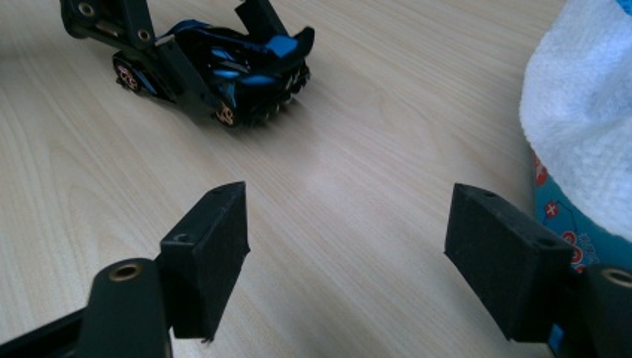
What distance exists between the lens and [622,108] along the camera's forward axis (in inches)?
5.01

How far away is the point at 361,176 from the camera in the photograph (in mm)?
181

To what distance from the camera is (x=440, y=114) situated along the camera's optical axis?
21.2 cm

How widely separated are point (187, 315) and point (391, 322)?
0.10 meters

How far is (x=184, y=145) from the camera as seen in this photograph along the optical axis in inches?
7.77

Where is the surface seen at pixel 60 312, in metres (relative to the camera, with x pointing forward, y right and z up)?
(0.139, -0.110, -0.058)

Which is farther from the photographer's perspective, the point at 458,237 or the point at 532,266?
the point at 458,237

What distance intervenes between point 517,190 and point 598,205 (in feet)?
0.24

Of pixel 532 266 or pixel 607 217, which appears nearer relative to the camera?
pixel 532 266

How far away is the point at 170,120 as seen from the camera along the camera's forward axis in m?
0.21

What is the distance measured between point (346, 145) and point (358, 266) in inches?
2.99

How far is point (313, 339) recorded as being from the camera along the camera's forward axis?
13.2 centimetres

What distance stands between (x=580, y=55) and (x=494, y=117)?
6.1 centimetres

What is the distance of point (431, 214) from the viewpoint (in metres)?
0.17

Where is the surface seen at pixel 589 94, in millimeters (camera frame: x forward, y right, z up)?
(143, 122, 37)

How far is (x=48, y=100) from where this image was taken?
0.735 ft

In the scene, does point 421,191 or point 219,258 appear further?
point 421,191
